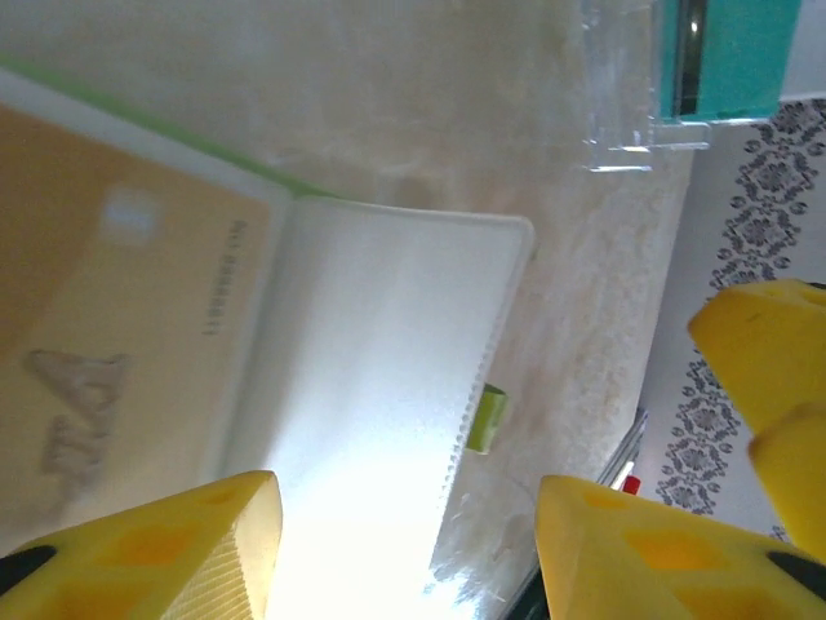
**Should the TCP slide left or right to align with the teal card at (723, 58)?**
right

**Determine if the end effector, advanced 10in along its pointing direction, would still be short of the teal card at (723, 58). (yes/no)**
no

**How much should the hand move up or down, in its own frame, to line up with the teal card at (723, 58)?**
3.0in up

